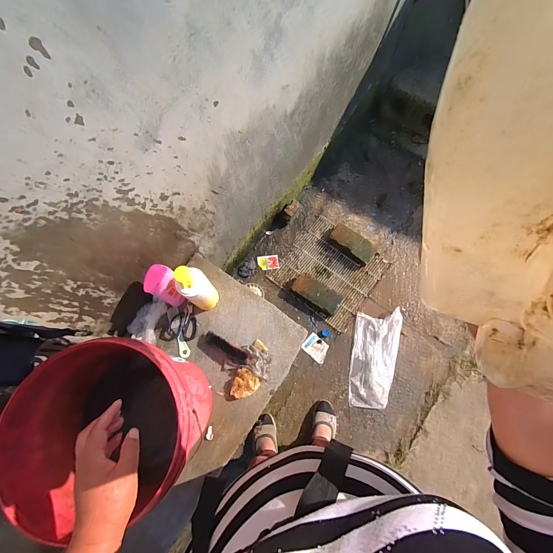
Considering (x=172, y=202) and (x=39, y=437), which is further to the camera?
(x=172, y=202)

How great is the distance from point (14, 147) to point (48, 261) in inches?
8.98

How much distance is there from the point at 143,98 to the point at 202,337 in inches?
25.56

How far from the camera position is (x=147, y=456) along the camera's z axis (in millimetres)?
721

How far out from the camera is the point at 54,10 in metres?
0.340

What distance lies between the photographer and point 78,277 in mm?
634

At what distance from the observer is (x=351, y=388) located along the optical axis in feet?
4.257

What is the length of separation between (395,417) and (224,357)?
84.9 cm

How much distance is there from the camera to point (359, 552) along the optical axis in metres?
0.209

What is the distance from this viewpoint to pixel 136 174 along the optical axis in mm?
594

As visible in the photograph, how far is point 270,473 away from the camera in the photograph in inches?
13.97

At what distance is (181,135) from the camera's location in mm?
629

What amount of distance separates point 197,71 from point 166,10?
0.119 meters

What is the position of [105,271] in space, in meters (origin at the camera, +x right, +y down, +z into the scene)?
(-0.399, -0.012, 0.687)

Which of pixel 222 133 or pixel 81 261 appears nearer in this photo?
pixel 81 261

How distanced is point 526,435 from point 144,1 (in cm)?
66.2

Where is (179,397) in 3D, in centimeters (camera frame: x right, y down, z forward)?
(-17.3, 21.7, 52.5)

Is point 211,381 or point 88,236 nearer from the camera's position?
point 88,236

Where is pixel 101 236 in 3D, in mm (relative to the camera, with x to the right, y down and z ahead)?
(-364, -84, 612)

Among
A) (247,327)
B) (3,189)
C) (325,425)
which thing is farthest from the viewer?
(325,425)

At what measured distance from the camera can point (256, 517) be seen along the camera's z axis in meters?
0.299

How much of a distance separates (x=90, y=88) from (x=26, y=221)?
0.229 metres

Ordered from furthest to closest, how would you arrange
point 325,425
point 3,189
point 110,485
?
point 325,425, point 3,189, point 110,485
